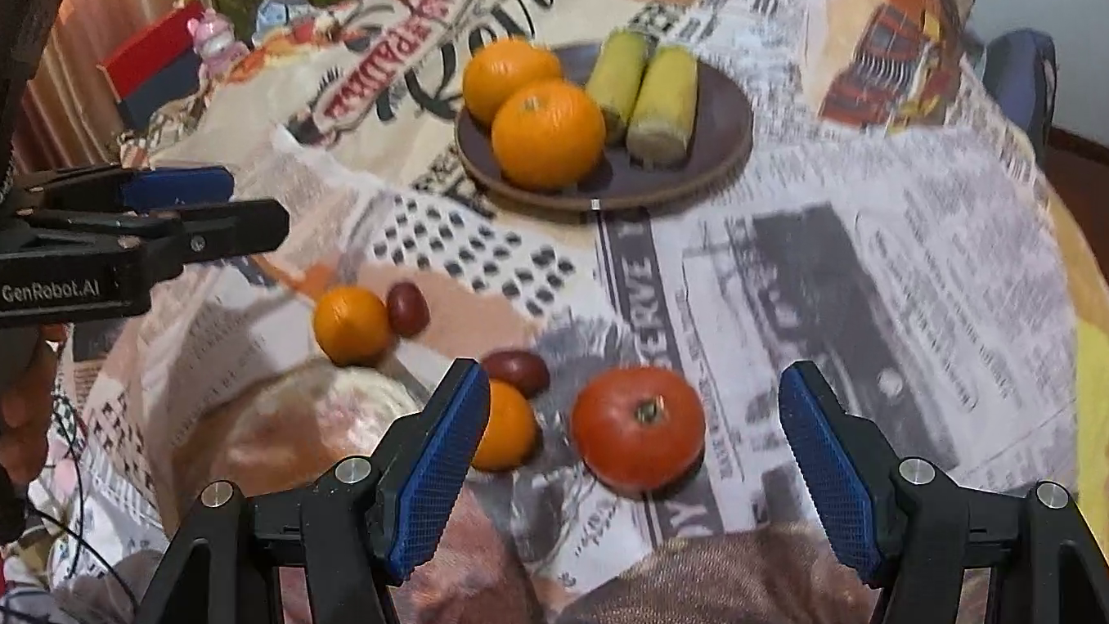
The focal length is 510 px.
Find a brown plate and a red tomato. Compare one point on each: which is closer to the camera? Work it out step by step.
Brown plate: pixel (720, 129), depth ≈ 31.6 cm
Red tomato: pixel (639, 428), depth ≈ 16.3 cm
Comparison: 16.3 < 31.6
Closer: red tomato
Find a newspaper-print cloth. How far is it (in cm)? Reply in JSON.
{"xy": [892, 235], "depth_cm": 26.9}
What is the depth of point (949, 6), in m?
0.498
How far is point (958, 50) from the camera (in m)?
0.455
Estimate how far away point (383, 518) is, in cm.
6.3
